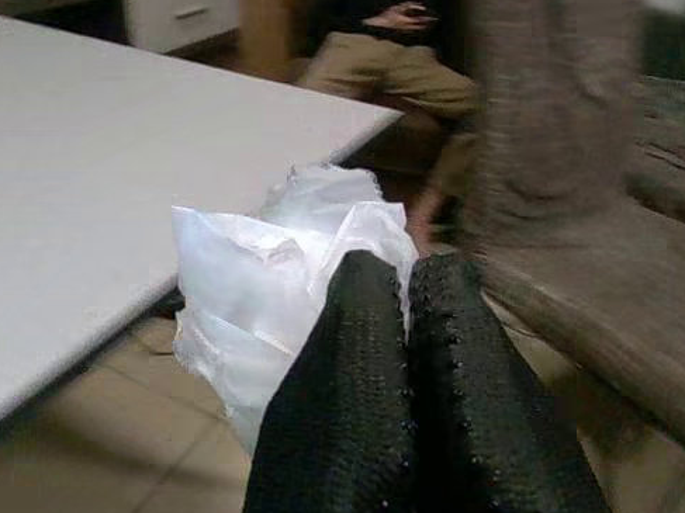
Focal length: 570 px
- camera-to-pixel (x=642, y=332) distance (centimeters): 68.9
- lens-to-pixel (x=317, y=270) distance (centimeters): 10.8
- pixel (x=584, y=66) z distance from camera (centimeters): 83.0
- camera range to pixel (x=595, y=78) (centimeters): 84.2
- pixel (x=21, y=381)/pixel (x=543, y=309) closer to camera: pixel (x=21, y=381)
- pixel (x=290, y=280) camera depth (centimeters): 10.6
